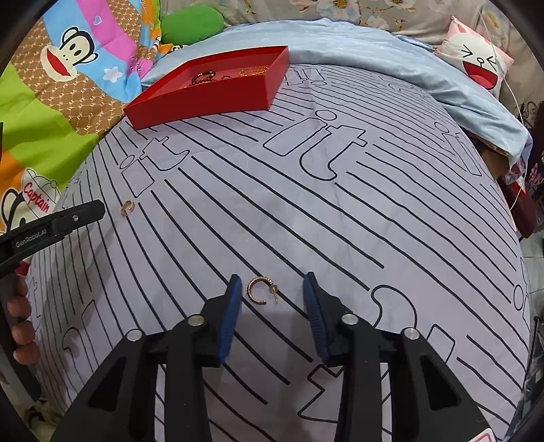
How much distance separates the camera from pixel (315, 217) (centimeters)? 14.8 centimeters.
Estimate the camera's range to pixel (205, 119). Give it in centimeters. 24.1 centimeters.
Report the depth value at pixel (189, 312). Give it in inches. 4.8 inches.
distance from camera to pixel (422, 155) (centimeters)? 17.0 centimeters.
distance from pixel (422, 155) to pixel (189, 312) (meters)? 0.251 meters.
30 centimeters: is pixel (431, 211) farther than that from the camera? No.
